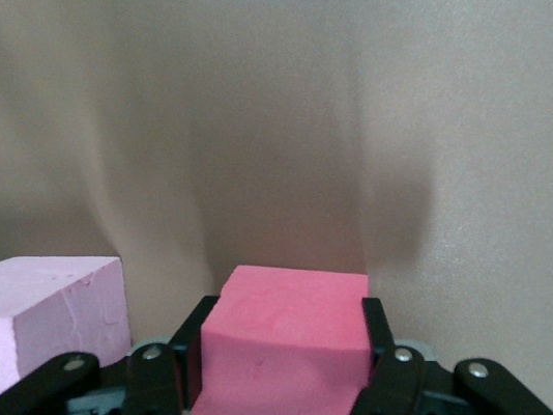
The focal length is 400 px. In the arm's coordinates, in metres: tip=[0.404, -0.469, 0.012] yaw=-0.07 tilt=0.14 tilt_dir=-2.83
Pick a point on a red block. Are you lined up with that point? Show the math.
Red block: at (282, 335)
Going straight down, the gripper lands at: (290, 330)
Error right in the image ≈ 0.005 m
Error up in the image ≈ 0.017 m
Image right, in the arm's axes = (cos(yaw), sin(yaw)) = (cos(-0.07), sin(-0.07)) = (0.998, -0.070)
Image up, in the arm's axes = (-sin(yaw), cos(yaw)) = (0.070, 0.998)
Move = error right × image right + error up × image up = 0.005 × (0.998, -0.070) + 0.017 × (0.070, 0.998) = (0.006, 0.017) m
Target = tip + move = (0.404, -0.469) + (0.006, 0.017) = (0.410, -0.452) m
Distance to move = √(0.006² + 0.017²) = 0.018 m
Lined up (within 0.02 m)? 0.018 < 0.02, so yes
